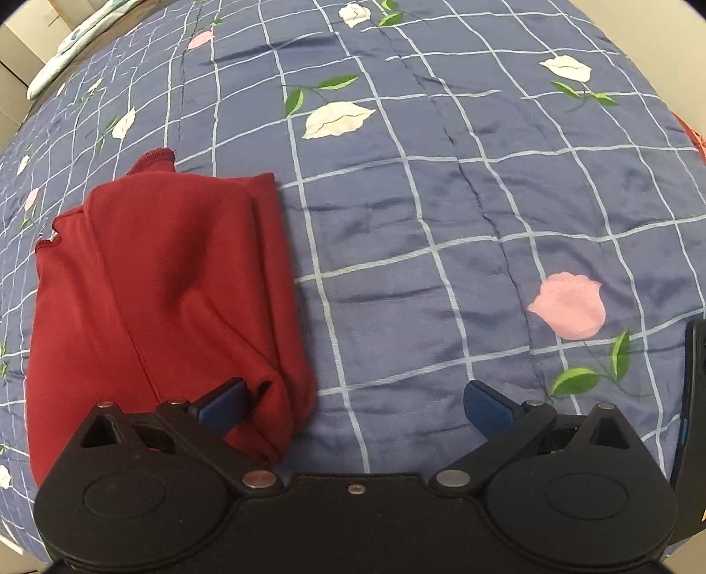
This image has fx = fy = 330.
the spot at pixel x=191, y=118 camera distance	25.7 centimeters
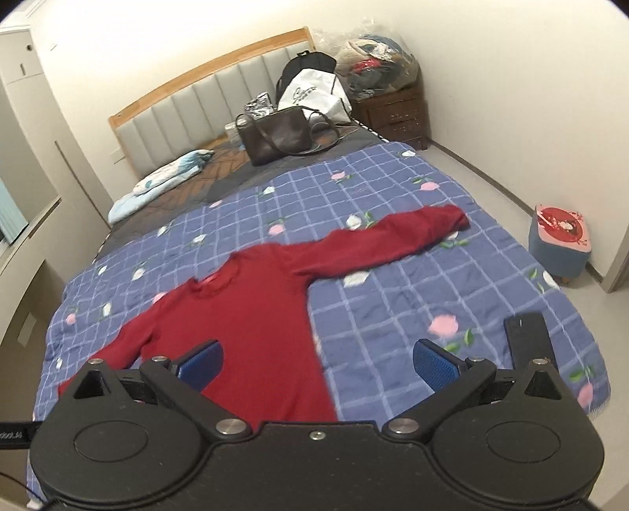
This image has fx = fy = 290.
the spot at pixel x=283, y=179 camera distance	97.0 centimeters
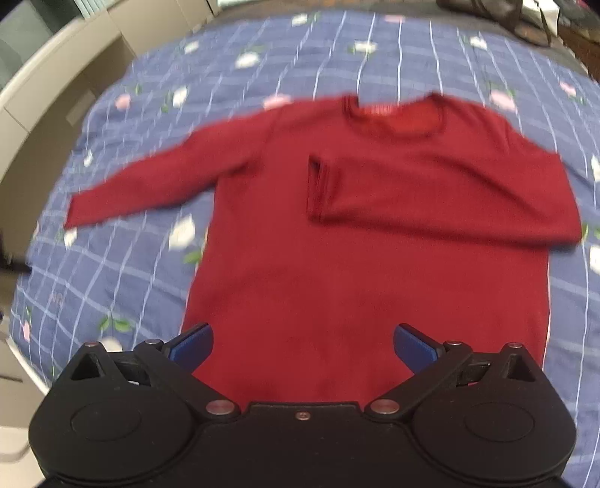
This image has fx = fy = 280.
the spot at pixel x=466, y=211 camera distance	26.3 centimeters
